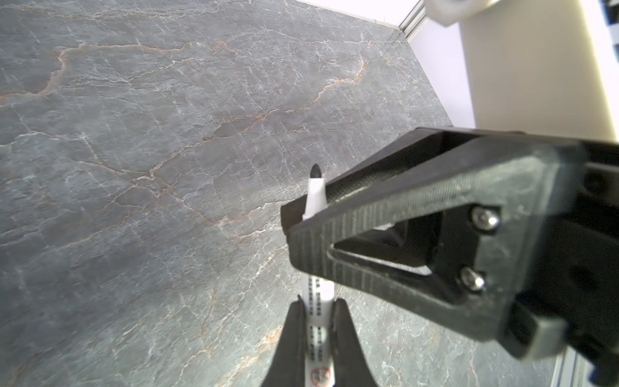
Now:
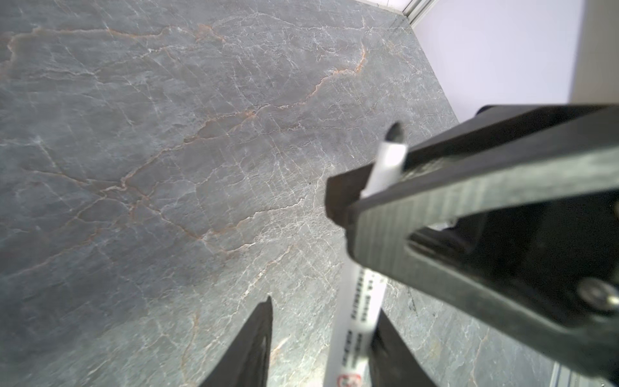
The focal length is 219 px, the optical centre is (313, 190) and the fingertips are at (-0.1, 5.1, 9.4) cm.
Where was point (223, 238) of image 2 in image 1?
[237, 224]
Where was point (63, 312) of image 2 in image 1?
[102, 281]
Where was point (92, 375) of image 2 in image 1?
[126, 335]
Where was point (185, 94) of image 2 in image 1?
[203, 99]
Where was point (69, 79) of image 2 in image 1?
[108, 85]
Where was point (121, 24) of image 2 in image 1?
[150, 40]
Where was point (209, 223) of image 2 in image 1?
[224, 210]
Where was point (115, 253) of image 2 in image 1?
[145, 233]
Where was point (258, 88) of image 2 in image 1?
[267, 95]
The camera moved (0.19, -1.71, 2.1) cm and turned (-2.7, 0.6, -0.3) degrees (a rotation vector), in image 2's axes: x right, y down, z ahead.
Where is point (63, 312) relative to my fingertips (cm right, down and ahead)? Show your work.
Match in image 1: (102, 281)
Lens distortion: small
Corrected for the turn = (102, 281) rotated by (2.7, -0.6, 0.3) degrees = (101, 269)
Shift in y = 269 − 312 = -43 px
Pixels from centre = 269 − 190 = 79 px
Depth = (focal length × move down − pixels from centre × move ahead) / shift = (219 × (-1.71) − 79 × 2.1) / (-43) = (-374.49 − 165.9) / (-43) = -540.39 / (-43) = 12.6 cm
Right of the camera ≈ -14.5 cm
Down from the camera ≈ 6.6 cm
From the fingertips = (right, down, depth) − fingertips = (-14.5, 6.6, 12.6) − (-0.1, 5.1, 9.4) = (-14.4, 1.5, 3.2) cm
If I closed now, would that point be between the fingertips? no
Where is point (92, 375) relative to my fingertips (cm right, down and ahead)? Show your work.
Match in image 1: (126, 335)
Lens distortion: small
Corrected for the turn = (126, 335) rotated by (2.7, -0.6, 0.3) degrees = (127, 321)
Shift in y = 321 − 375 = -54 px
Pixels from centre = 321 − 190 = 131 px
Depth = (focal length × move down − pixels from centre × move ahead) / shift = (219 × (-1.71) − 131 × 2.1) / (-54) = (-374.49 − 275.1) / (-54) = -649.59 / (-54) = 12.0 cm
Right of the camera ≈ -12.2 cm
Down from the camera ≈ 9.5 cm
From the fingertips = (right, down, depth) − fingertips = (-12.2, 9.5, 12.0) − (-0.1, 5.1, 9.4) = (-12.1, 4.4, 2.6) cm
If I closed now, would that point be between the fingertips? no
